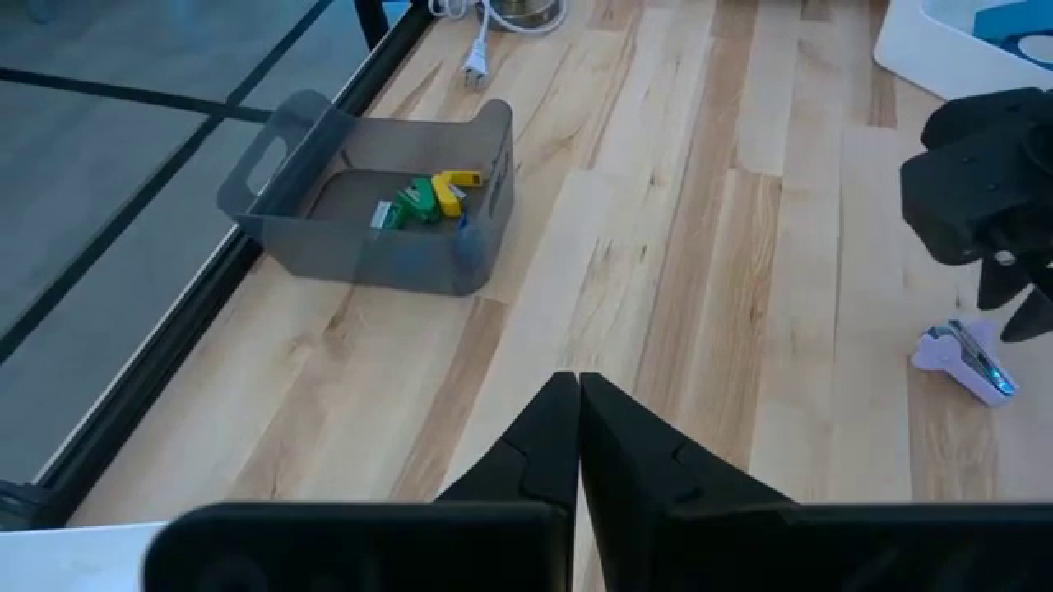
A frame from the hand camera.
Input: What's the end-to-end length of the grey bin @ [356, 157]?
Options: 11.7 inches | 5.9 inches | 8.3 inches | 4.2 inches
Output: 8.3 inches
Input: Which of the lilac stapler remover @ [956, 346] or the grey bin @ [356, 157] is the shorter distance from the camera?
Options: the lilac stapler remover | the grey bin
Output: the lilac stapler remover
